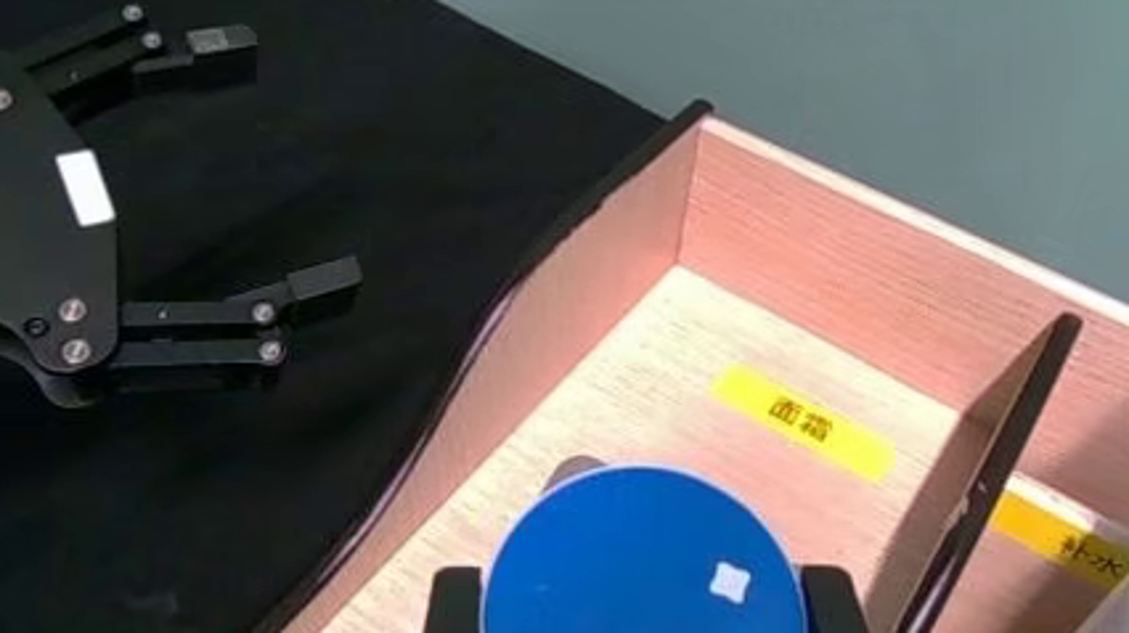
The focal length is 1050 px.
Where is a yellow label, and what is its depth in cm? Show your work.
Pixel: (748, 390)
Edge pixels: (719, 376), (889, 464)
Span in the image = √((889 - 719)² + (464 - 376)²) = 191 px
Actual span ≈ 5.0 cm
Depth = focal length × actual span / span in the image = 1050 × 5.0 / 191 = 27.5 cm
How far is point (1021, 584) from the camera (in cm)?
23.3
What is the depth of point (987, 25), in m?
0.40
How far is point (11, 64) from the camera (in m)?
0.26
